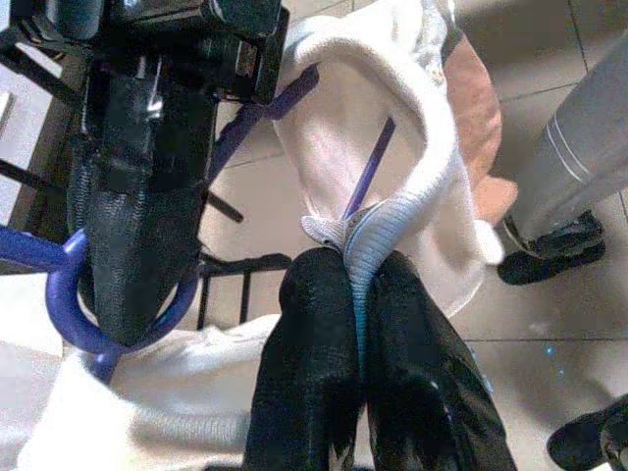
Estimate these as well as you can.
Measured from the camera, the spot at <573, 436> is 588 mm away.
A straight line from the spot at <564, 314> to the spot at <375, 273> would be 751 mm long.
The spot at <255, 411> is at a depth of 59 mm.
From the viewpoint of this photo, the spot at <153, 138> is 106 mm away.
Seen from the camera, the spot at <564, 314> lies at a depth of 686 mm.
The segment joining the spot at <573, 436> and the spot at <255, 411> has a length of 711 mm.
